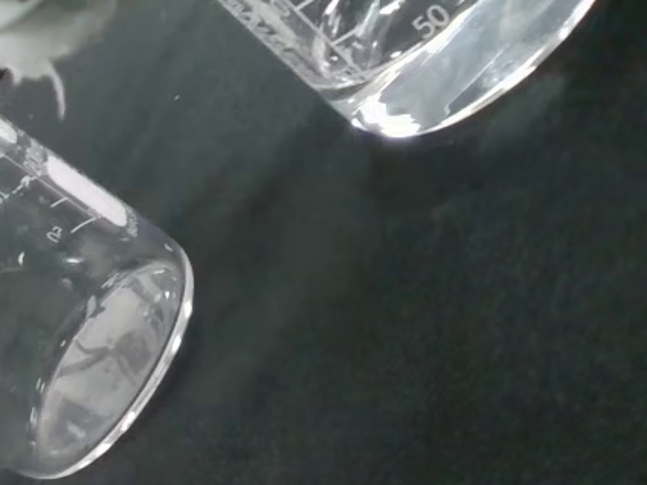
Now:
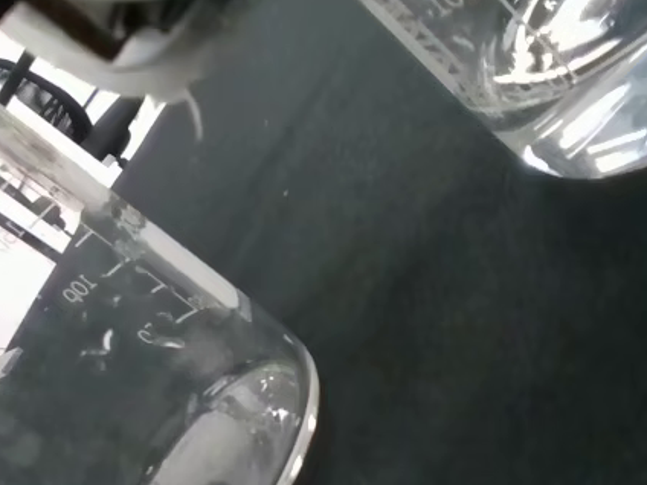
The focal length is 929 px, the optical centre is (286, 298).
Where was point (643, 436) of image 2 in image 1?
[387, 342]
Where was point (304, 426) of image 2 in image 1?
[181, 313]
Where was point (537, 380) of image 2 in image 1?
[336, 295]
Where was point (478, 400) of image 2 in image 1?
[298, 306]
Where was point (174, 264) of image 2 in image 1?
[74, 191]
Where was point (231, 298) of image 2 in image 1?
[120, 215]
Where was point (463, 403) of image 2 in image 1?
[289, 307]
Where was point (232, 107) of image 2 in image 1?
out of view
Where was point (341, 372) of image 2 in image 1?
[210, 274]
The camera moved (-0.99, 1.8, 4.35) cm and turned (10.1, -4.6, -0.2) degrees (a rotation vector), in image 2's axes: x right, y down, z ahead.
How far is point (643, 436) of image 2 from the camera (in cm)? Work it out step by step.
In image 1: (387, 342)
Lens distortion: small
Without the rotation = (387, 342) rotated by (-10.1, 4.6, 0.2) degrees = (466, 511)
Parallax in x = 466 - 643 = -177 px
Pixels from centre = 466 - 286 = 180 px
Depth = (focal length * move right - pixels from centre * move ahead) / parallax = (929 * (-0.99) - 180 * 4.35) / (-177) = (-919.71 - 783) / (-177) = -1702.71 / (-177) = 9.6 cm
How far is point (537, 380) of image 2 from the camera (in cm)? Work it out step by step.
In image 1: (336, 295)
Lens distortion: small
Without the rotation = (336, 295) rotated by (-10.1, 4.6, 0.2) degrees = (413, 461)
Parallax in x = 413 - 537 = -124 px
Pixels from centre = 413 - 286 = 127 px
Depth = (focal length * move right - pixels from centre * move ahead) / parallax = (929 * (-0.99) - 127 * 4.35) / (-124) = (-919.71 - 552.45) / (-124) = -1472.16 / (-124) = 11.9 cm
